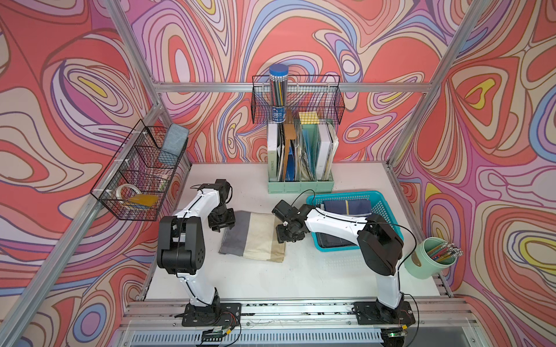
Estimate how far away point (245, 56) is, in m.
0.84
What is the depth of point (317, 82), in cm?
92.0
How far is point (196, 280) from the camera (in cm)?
53.4
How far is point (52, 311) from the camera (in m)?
0.53
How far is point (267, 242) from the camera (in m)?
0.91
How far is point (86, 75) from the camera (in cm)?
61.3
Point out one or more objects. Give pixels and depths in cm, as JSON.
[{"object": "white book in organizer", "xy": [325, 140], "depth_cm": 95.3}, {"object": "yellow sticky note block", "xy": [305, 117], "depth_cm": 93.1}, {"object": "blue lidded pencil tube", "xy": [279, 73], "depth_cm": 73.3}, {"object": "white tape roll", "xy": [118, 197], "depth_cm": 66.4}, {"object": "grey blue sponge block", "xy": [176, 136], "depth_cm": 82.2}, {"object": "green desktop file organizer", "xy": [300, 158], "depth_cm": 94.8}]
